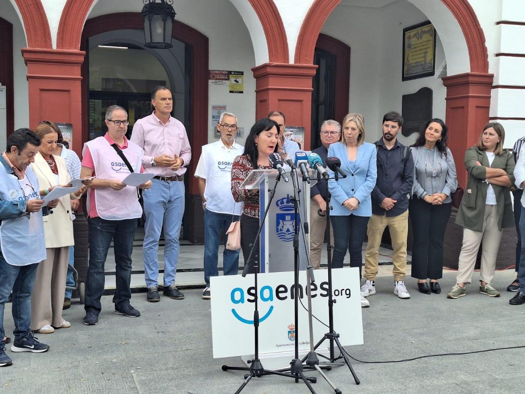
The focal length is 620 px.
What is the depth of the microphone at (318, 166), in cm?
399.6
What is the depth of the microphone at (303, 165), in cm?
394.9
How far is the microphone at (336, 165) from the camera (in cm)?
419.5
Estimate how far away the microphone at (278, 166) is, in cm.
402.3
